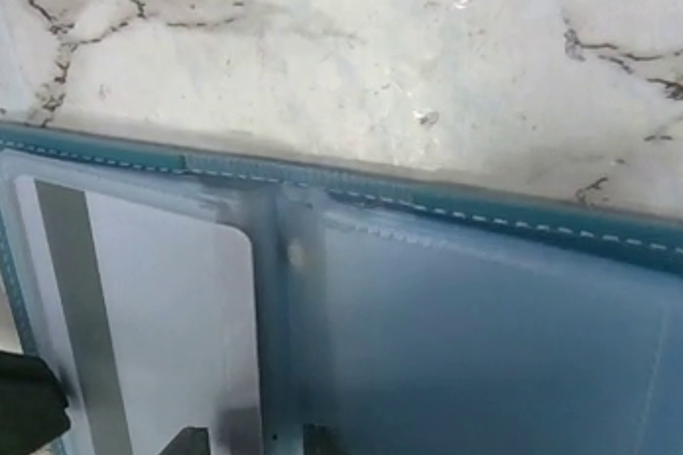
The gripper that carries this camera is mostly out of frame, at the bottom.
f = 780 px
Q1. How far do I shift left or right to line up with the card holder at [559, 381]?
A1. Right: 4.5 centimeters.

